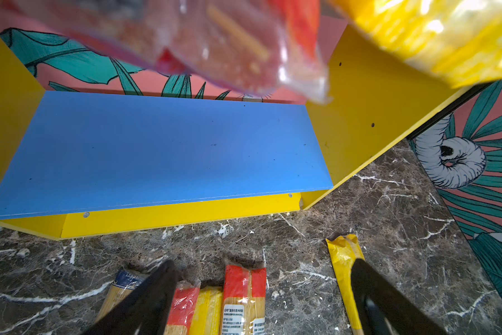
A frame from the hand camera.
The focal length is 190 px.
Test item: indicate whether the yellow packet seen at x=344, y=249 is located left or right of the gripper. right
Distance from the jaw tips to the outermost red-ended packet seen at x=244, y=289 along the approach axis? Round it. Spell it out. fourteen centimetres
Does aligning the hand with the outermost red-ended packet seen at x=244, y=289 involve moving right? no
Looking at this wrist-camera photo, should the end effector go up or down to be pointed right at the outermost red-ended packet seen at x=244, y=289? down
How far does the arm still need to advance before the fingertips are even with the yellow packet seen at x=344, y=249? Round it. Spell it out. twenty-three centimetres
